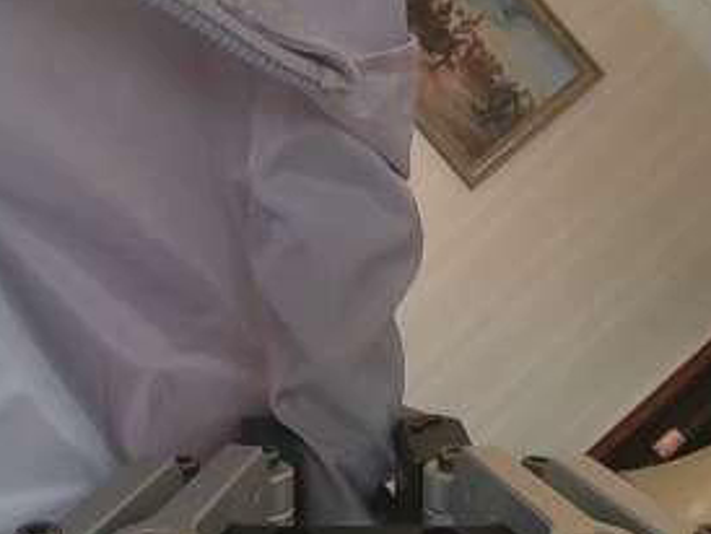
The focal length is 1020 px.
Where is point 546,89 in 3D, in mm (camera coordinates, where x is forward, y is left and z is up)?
(3570, -664, 626)

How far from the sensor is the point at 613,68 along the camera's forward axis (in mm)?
3598

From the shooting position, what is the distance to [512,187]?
360.6 cm

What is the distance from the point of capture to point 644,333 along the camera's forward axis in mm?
3698

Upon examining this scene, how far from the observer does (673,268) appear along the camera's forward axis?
12.092ft

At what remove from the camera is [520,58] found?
355.0 cm

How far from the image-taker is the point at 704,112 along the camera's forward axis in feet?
11.955

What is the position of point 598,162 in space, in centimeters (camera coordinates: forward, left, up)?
(362.5, -85.1, 37.5)

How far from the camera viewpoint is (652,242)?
3.670 metres

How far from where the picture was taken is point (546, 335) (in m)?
3.670

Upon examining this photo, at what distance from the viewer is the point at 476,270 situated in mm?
3625

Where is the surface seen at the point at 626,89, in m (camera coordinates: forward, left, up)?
(3.609, -0.952, 0.631)
